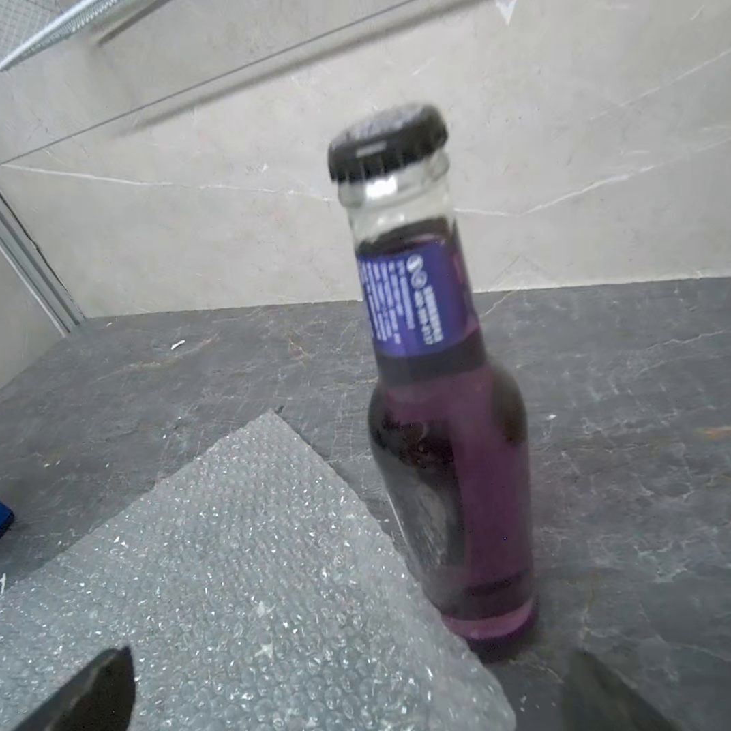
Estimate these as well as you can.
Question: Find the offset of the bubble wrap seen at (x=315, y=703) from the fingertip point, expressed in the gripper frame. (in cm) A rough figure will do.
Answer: That's 2 cm to the left, 13 cm down and 8 cm forward.

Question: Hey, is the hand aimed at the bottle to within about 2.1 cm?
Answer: Nope

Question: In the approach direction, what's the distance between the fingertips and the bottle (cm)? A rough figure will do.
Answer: 6 cm more.

